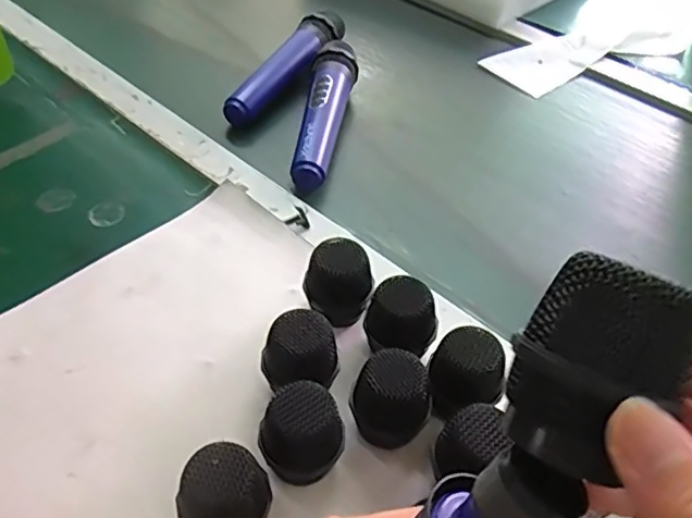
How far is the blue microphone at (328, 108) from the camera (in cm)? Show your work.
Edges: (341, 40), (306, 195)
Physical span across the line of sight ≈ 15.3 cm
Span in the image = √((341 − 306)² + (195 − 40)²) = 159 px
Focal length ≈ 620 px
Distance from the camera = focal length × physical span ÷ span in the image = 620 × 15.3 ÷ 159 = 59.7 cm
